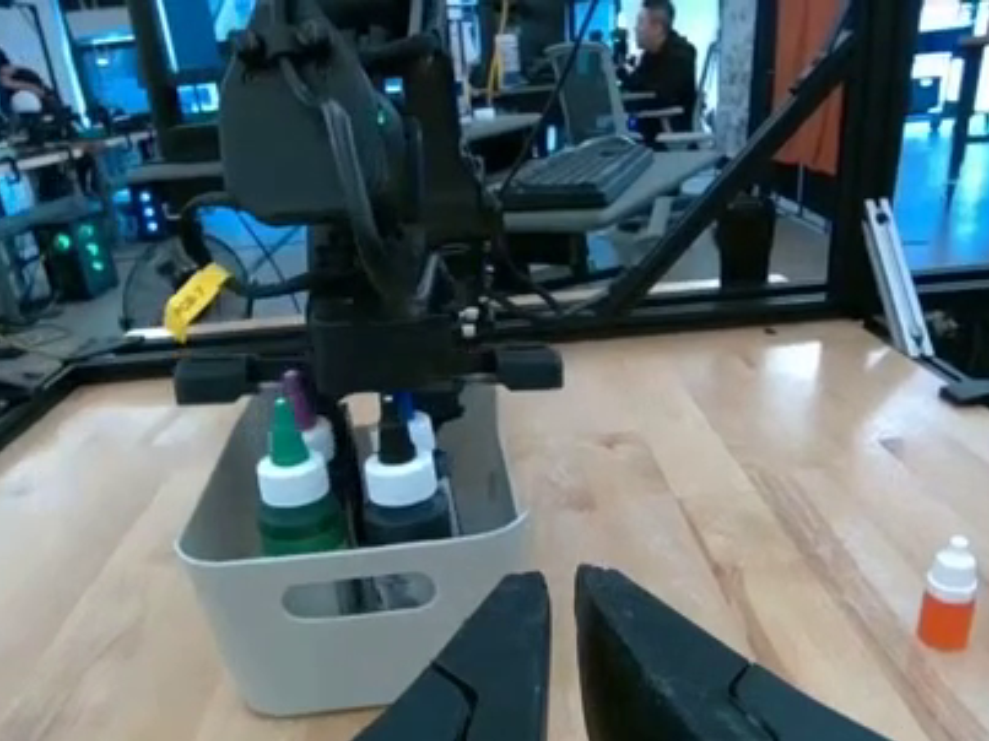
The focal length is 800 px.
In the camera on the hand, the small pale-grey rectangular plastic bin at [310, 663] is how much up or down from the gripper center line? Roughly is fine. Write numbers in words. Answer: down thirteen centimetres
The small pale-grey rectangular plastic bin is on the left or the right of the end effector? Answer: left
if the hand moves 9.1 centimetres straight ahead, does it still fall short of the small pale-grey rectangular plastic bin
Reply YES or NO. Answer: YES
